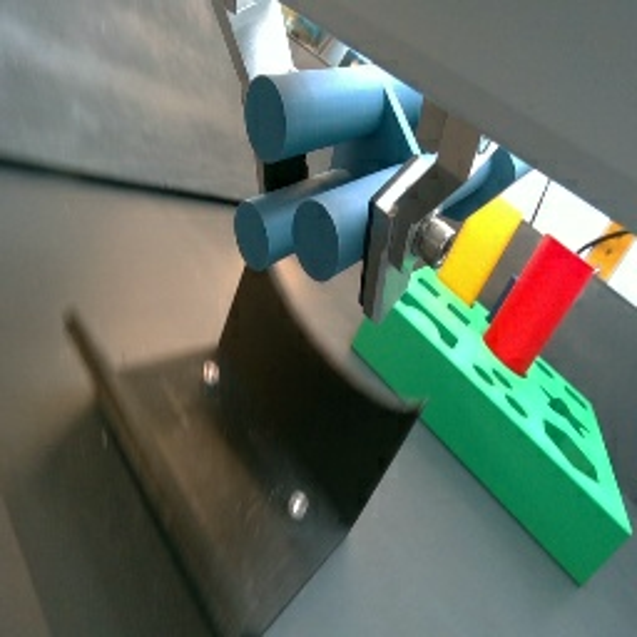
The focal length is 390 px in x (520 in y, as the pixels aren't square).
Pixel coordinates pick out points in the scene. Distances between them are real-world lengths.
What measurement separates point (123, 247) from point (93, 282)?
0.05 meters

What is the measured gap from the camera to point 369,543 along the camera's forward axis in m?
0.22

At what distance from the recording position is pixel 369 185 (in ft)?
0.40

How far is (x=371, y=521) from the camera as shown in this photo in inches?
9.02

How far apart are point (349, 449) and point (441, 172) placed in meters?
0.13

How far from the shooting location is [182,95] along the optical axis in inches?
15.70

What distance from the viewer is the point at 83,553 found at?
0.14m

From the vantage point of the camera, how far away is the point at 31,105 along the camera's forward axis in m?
0.28

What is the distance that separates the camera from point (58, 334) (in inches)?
7.94

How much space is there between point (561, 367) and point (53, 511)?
563 mm

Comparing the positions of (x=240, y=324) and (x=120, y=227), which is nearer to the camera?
(x=240, y=324)

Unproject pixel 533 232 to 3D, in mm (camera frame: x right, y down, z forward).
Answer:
(311, -90, 539)

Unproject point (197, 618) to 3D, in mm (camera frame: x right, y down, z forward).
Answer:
(-43, 86, 147)

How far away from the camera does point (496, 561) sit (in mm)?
262

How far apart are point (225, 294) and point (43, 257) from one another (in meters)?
0.12

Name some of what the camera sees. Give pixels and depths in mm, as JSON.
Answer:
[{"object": "board", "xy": [511, 411], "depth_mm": 311}, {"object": "fixture", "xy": [225, 461], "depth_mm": 193}]

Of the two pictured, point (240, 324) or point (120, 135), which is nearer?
point (240, 324)

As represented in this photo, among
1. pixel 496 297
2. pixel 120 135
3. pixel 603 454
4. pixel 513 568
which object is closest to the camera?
pixel 513 568
